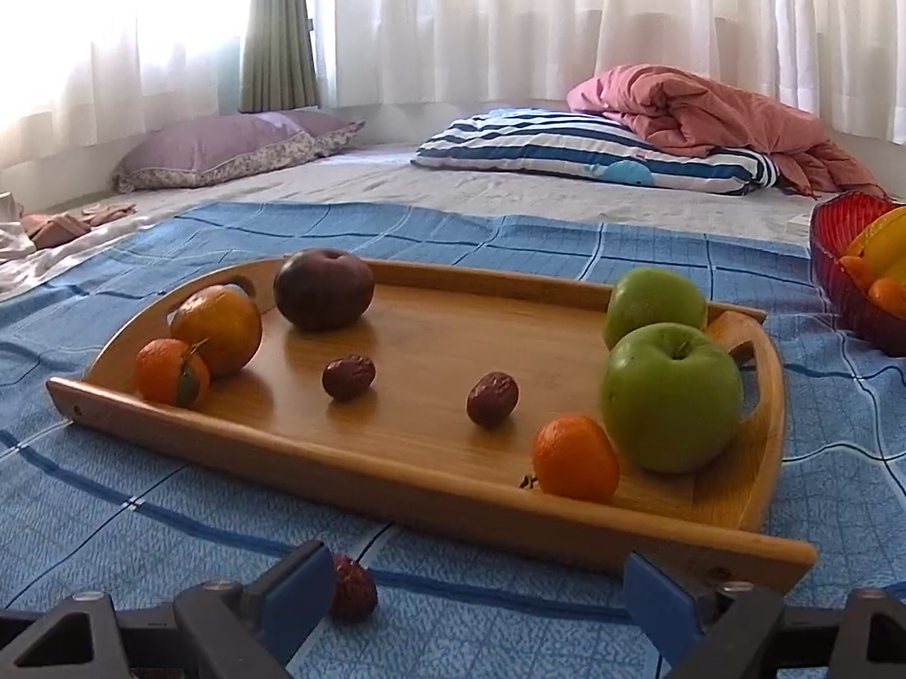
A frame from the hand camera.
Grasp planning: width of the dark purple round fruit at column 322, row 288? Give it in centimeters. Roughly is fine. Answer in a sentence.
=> From the image, the width of the dark purple round fruit at column 322, row 288 is estimated at 7cm.
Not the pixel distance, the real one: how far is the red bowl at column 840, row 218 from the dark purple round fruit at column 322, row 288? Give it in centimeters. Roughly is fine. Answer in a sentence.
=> The red bowl at column 840, row 218 and the dark purple round fruit at column 322, row 288 sit about 45cm from each other.
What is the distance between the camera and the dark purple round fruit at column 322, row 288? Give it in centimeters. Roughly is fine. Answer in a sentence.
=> From the lens, the dark purple round fruit at column 322, row 288 is about 37cm away.
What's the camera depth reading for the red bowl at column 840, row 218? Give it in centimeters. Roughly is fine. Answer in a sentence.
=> The red bowl at column 840, row 218 sits 47cm from the camera.
